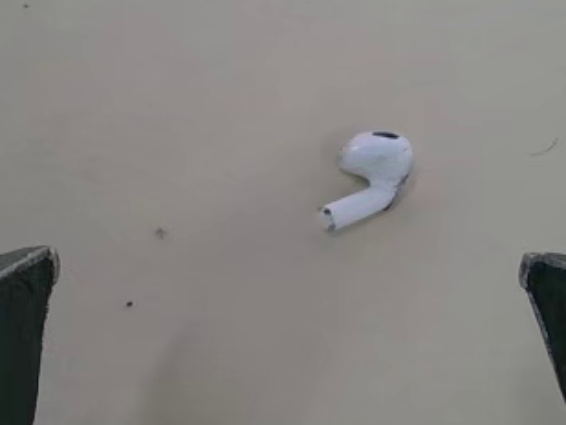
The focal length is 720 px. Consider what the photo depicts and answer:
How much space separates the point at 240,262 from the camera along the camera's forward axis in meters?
0.149

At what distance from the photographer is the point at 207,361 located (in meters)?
0.135

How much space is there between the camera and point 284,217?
15.7 centimetres

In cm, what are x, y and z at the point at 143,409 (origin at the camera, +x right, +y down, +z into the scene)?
(-2.5, 3.5, 12.8)

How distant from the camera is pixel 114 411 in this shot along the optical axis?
12.6 cm

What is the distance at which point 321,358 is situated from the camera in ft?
0.454

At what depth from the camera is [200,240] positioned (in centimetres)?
15.1

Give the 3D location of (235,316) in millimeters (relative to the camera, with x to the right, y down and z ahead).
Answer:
(-10, 20, 142)

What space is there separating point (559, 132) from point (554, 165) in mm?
12

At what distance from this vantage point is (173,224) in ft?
0.500

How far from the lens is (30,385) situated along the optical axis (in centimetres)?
8.9

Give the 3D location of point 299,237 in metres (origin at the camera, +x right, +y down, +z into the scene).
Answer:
(0.003, 0.005, 0.154)

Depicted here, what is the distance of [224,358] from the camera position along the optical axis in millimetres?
136
